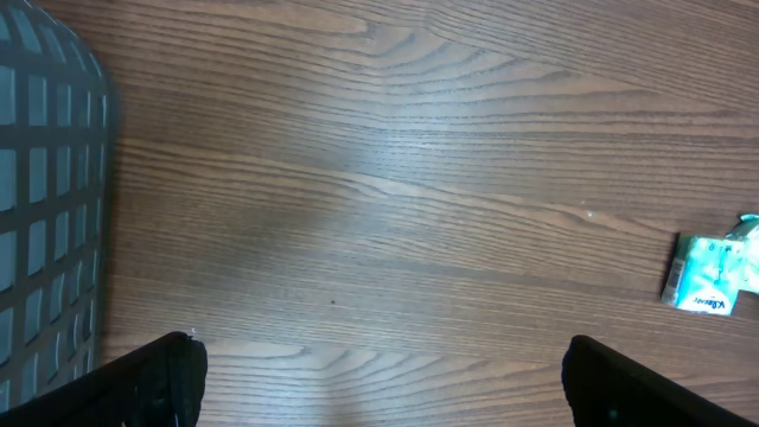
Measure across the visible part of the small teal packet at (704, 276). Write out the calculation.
Physical size ~ 7.7 cm
Edge pixels: (700, 312), (709, 237)
Size in the image = sqrt((709 - 700)**2 + (312 - 237)**2) = 76 px
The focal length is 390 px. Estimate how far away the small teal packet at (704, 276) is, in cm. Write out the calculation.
Depth = focal length * physical size / size in the image = 390 * 7.7 / 76 = 39.5 cm
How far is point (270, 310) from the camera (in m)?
0.339
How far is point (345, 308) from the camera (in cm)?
35.0
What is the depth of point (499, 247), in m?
0.362
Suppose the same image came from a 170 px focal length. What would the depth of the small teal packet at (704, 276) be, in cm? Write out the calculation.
Depth = focal length * physical size / size in the image = 170 * 7.7 / 76 = 17.2 cm
